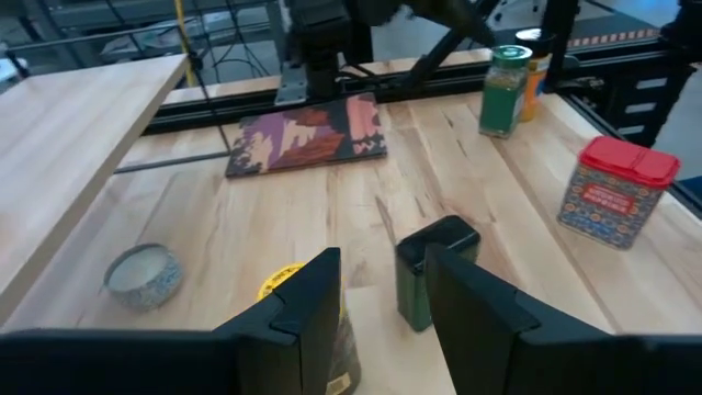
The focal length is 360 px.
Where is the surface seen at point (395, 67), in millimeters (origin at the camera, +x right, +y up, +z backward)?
(80, 257, -683)

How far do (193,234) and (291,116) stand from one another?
0.248 m

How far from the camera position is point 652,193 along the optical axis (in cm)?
27.8

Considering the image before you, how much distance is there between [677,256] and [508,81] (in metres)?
0.244

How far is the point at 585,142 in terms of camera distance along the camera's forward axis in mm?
448

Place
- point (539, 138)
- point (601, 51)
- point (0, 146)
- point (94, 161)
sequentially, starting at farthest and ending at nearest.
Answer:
point (601, 51) → point (539, 138) → point (0, 146) → point (94, 161)

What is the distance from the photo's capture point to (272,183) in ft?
1.488

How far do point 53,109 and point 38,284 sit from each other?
0.183 m

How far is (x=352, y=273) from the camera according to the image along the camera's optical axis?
13.22 inches

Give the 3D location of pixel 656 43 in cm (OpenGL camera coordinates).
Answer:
(50.9, 26.6, -59.3)

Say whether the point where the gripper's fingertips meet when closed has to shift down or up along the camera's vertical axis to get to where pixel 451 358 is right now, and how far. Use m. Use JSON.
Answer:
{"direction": "down", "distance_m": 0.020}

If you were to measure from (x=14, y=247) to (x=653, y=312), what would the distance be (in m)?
0.433

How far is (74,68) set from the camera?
209.9 centimetres

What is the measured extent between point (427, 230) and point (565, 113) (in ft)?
1.249

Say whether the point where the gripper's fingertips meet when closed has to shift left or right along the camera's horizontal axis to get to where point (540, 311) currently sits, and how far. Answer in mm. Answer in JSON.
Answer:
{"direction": "right", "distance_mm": 24}

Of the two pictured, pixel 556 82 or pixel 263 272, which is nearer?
pixel 263 272

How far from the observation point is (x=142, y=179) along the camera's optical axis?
0.497 metres

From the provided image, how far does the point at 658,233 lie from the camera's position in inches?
13.03

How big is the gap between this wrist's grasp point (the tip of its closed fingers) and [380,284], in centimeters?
22.1

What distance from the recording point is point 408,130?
20.26 inches

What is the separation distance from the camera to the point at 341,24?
0.505 metres

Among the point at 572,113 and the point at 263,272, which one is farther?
the point at 572,113

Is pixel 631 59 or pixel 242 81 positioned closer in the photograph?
pixel 631 59

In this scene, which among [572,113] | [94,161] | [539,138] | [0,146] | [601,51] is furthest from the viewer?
[601,51]

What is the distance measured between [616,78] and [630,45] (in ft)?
0.262

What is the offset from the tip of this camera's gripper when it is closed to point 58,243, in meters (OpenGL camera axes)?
(-0.183, -0.005, -0.096)

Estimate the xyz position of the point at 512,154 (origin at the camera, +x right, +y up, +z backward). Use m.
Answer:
(0.200, 0.059, -0.445)
